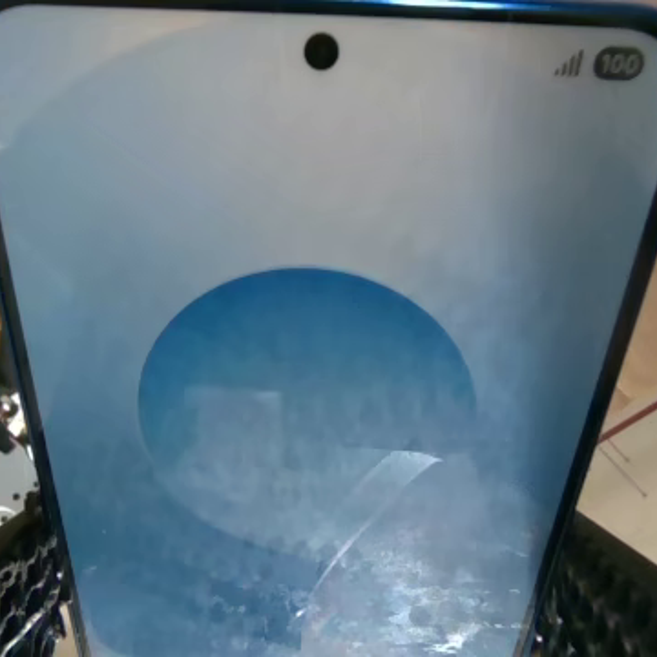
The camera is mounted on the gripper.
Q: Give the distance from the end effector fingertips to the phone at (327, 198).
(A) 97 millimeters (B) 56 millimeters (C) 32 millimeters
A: (B) 56 millimeters
